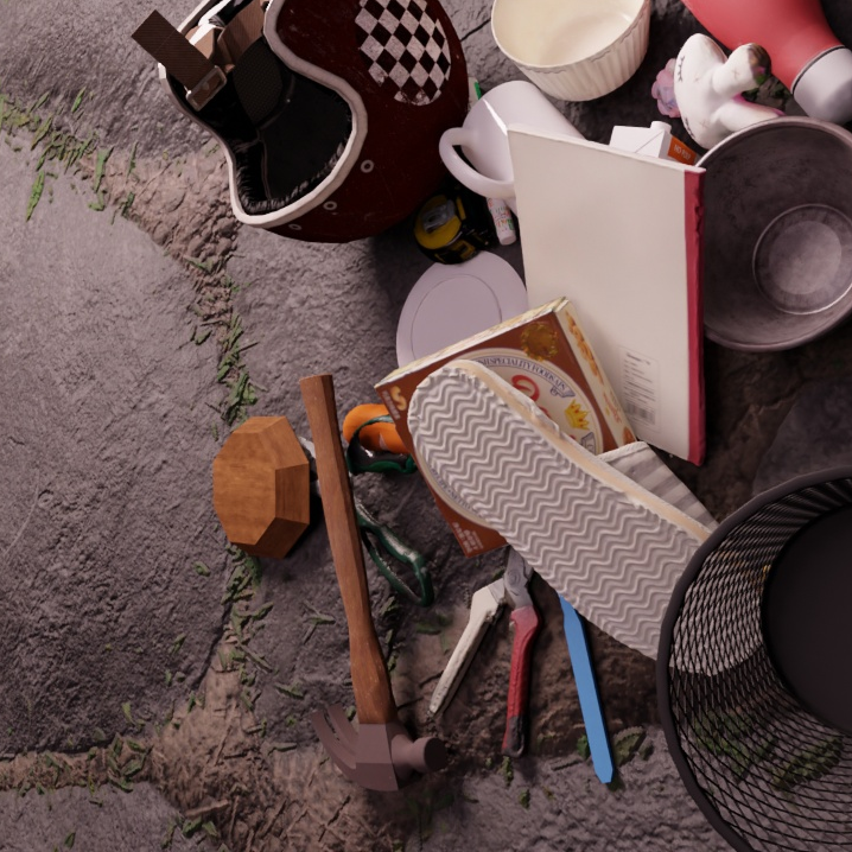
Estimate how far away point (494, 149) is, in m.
0.75
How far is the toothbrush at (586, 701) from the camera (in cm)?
76.8
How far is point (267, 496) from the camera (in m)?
0.94
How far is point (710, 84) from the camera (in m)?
0.71
